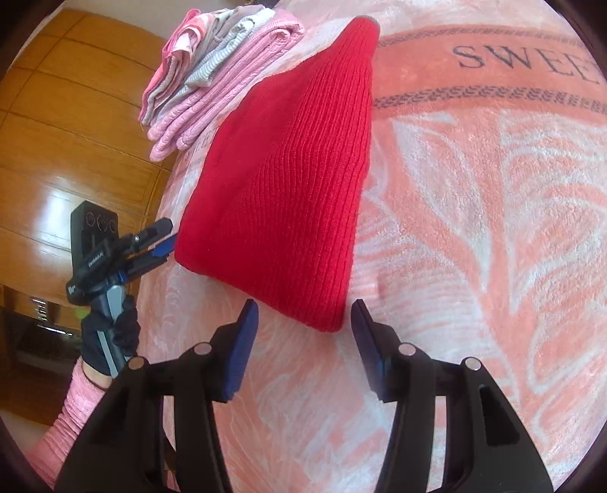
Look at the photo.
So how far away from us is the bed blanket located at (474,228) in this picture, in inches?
3.8 inches
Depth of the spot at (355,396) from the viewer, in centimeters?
11.6 centimeters
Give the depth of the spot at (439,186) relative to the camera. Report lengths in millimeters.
113 millimeters
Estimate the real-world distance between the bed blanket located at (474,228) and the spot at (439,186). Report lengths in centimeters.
3.2 centimeters
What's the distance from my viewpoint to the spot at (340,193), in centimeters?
13.1 centimeters
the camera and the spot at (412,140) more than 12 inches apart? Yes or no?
no
